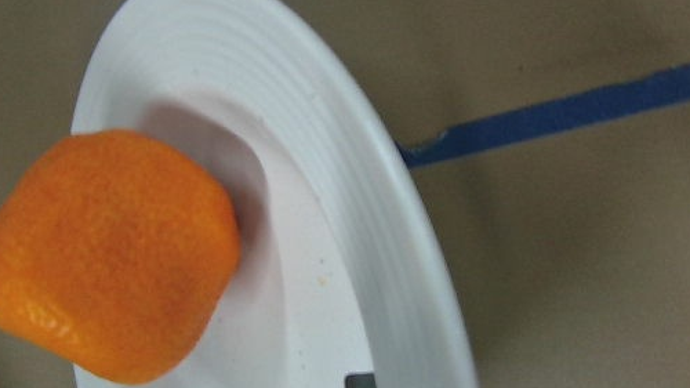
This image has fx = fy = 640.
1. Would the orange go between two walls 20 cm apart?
Yes
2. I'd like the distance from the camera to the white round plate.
16.7 cm
